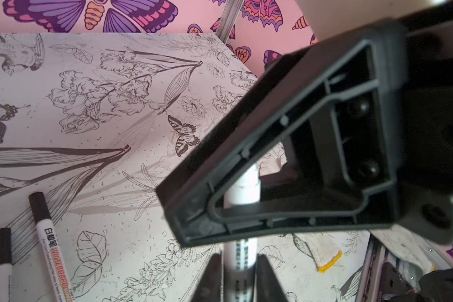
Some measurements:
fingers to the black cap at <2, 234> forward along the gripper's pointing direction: 9.2 centimeters
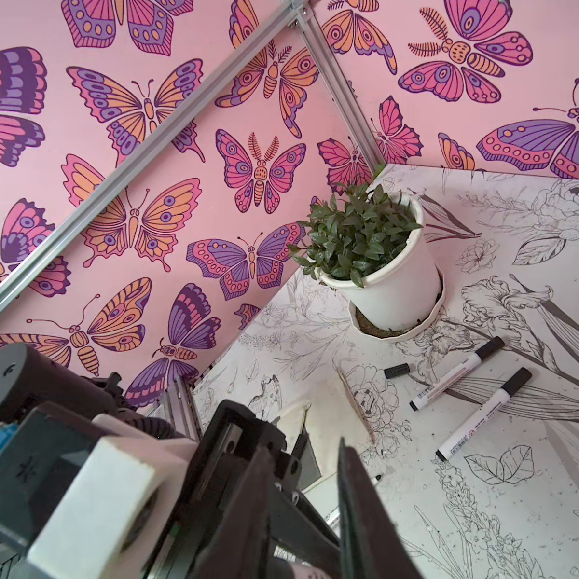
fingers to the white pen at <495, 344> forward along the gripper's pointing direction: 26.7 centimeters
